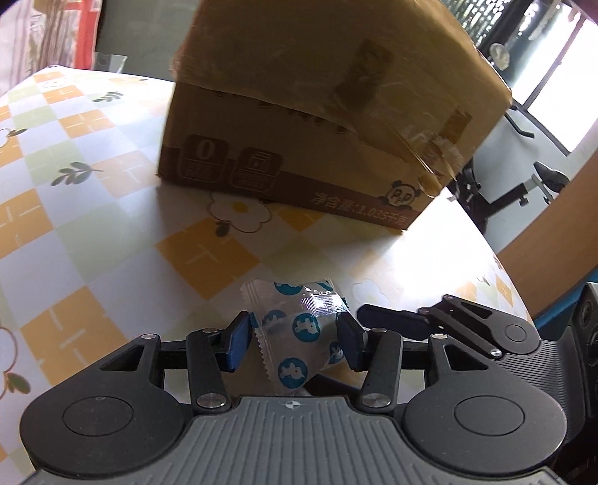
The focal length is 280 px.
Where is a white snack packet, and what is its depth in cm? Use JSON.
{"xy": [299, 328], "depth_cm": 13.3}
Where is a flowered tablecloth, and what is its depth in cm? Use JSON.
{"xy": [93, 223], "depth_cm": 15.8}
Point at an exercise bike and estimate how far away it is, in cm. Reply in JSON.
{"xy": [523, 186], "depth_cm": 100.9}
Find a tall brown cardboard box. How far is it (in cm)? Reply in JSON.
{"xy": [318, 111], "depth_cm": 18.2}
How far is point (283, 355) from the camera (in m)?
0.13
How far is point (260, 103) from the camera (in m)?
0.17
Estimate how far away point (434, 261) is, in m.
0.32
